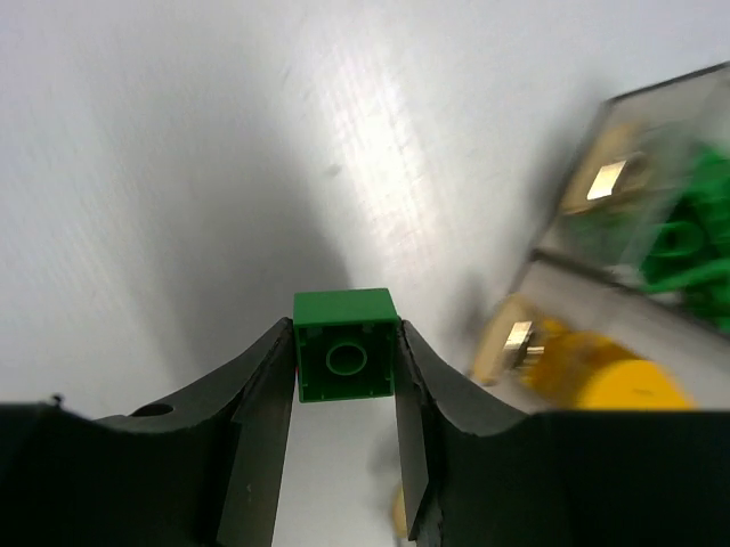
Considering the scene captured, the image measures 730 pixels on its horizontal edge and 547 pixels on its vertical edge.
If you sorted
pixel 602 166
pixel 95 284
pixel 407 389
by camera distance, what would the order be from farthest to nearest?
pixel 95 284 > pixel 602 166 > pixel 407 389

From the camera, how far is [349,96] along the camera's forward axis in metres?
0.193

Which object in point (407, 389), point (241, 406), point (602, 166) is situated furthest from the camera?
point (602, 166)

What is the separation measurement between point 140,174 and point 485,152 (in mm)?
153

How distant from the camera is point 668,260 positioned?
0.556 feet

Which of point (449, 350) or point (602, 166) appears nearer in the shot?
point (602, 166)

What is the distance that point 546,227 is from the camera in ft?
0.692

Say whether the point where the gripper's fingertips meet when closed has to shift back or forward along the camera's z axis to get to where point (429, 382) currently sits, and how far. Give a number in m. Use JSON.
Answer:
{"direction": "back", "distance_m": 0.058}

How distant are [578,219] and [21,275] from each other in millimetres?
244

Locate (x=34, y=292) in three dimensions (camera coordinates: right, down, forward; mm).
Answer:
(-148, 5, 198)

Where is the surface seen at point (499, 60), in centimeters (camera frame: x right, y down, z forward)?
(5.9, -9.7, 19.6)

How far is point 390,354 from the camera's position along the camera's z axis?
14.5 centimetres

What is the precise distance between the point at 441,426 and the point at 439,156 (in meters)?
0.158

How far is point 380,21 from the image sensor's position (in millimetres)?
188

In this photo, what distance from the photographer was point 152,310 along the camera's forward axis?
0.205m

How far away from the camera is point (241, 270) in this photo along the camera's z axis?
0.673 ft

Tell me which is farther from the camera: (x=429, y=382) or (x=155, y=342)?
(x=155, y=342)

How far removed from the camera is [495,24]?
0.193 m

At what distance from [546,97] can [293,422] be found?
19.7 cm

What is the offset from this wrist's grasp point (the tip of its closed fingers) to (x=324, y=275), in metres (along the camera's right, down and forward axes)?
(-0.013, -0.019, 0.060)

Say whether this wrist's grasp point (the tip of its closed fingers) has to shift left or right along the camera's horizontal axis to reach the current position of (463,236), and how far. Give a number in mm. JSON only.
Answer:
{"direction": "right", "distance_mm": 53}

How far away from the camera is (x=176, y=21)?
180 millimetres

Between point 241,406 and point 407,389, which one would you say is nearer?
point 241,406

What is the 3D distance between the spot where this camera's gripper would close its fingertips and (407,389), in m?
0.051

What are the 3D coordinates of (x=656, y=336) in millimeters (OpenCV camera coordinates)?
(154, 30, 235)

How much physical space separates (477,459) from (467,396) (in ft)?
0.128

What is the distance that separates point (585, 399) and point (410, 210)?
4.24 inches
